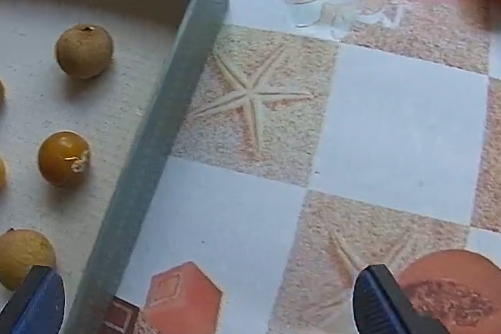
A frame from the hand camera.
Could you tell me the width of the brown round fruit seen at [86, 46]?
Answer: 25 millimeters.
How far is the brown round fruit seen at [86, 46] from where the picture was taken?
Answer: 188 millimeters.
